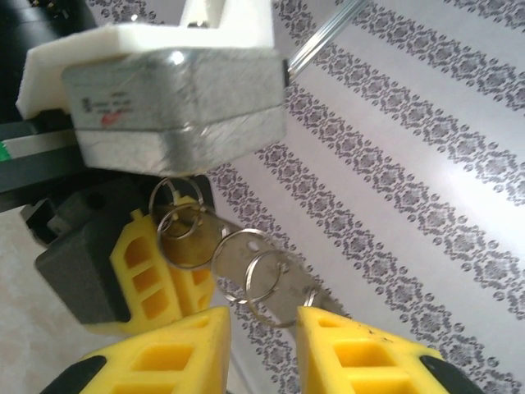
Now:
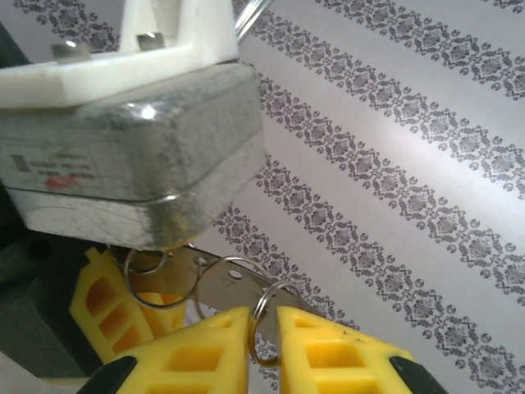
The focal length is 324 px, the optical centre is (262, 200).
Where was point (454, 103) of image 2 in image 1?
[516, 145]
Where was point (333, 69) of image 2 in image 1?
[389, 101]
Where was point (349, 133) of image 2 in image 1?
[399, 165]
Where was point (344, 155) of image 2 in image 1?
[392, 186]
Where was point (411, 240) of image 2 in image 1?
[454, 281]
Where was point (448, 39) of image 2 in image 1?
[514, 81]
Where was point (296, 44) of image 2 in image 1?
[355, 75]
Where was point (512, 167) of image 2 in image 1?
out of view
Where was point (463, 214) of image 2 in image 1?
[516, 261]
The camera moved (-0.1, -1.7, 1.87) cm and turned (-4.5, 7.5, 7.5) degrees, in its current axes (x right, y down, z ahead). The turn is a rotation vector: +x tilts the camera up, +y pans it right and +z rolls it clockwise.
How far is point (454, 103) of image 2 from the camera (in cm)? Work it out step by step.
In image 1: (516, 145)
Lens distortion: small
With the camera's turn undone = (516, 145) rotated by (4.5, -7.5, -7.5) degrees = (448, 96)
Disparity in y = 96 − 103 = -7 px, too small to triangulate
Depth by eye ≈ 58.5 cm
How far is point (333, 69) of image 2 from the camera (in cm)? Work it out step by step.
In image 1: (389, 101)
Lens distortion: small
With the camera's turn undone = (389, 101) rotated by (4.5, -7.5, -7.5) degrees = (330, 64)
Disparity in y = 64 − 69 = -5 px, too small to triangulate
Depth by eye ≈ 69.3 cm
